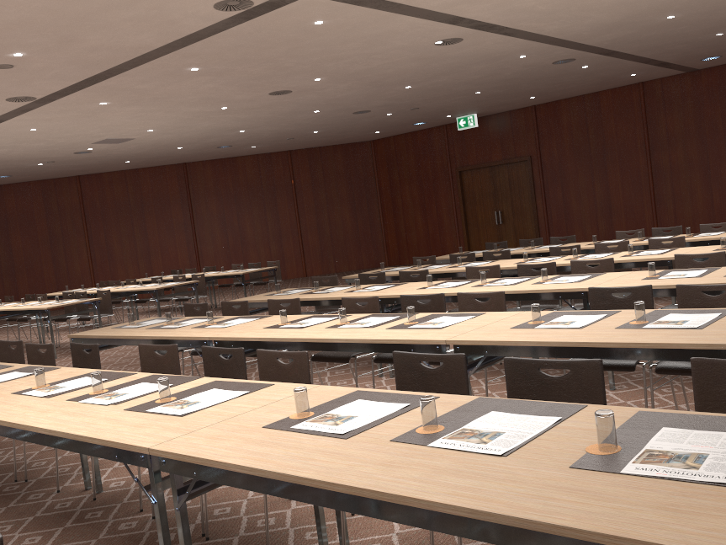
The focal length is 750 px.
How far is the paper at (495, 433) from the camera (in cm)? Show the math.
Endpoints: (429, 445), (561, 418)
True size ≈ 45.2 cm
Apparent size = √((561 − 429)² + (445 − 418)²) = 135 px
Distance from the camera = focal length × true size / apparent size = 750 × 45.2 / 135 = 251.1 cm
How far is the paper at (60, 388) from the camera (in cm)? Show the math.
Endpoints: (24, 394), (90, 378)
True size ≈ 40.5 cm
Apparent size = √((90 − 24)² + (394 − 378)²) = 68 px
Distance from the camera = focal length × true size / apparent size = 750 × 40.5 / 68 = 446.7 cm
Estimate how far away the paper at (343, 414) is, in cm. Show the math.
Endpoints: (291, 426), (410, 403)
True size ≈ 47.3 cm
Apparent size = √((410 − 291)² + (426 − 403)²) = 121 px
Distance from the camera = focal length × true size / apparent size = 750 × 47.3 / 121 = 293.2 cm
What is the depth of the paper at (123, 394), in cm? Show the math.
Endpoints: (87, 403), (156, 383)
True size ≈ 38.1 cm
Apparent size = √((156 − 87)² + (403 − 383)²) = 72 px
Distance from the camera = focal length × true size / apparent size = 750 × 38.1 / 72 = 396.9 cm
